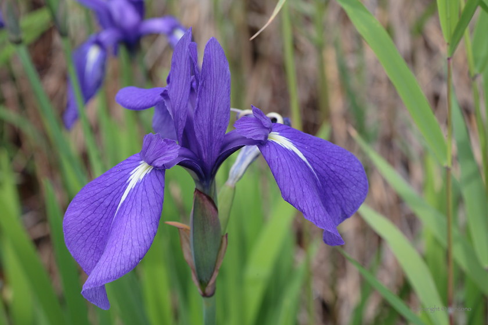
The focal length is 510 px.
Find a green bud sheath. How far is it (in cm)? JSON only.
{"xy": [205, 238], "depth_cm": 22.3}
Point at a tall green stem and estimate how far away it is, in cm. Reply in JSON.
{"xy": [53, 126], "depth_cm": 31.6}
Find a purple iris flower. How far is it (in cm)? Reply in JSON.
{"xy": [200, 150], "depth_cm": 22.8}
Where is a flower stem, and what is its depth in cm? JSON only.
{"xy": [82, 112], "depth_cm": 30.9}
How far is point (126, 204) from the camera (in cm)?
20.9
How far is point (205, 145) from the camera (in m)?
0.226
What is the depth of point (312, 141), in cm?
22.6
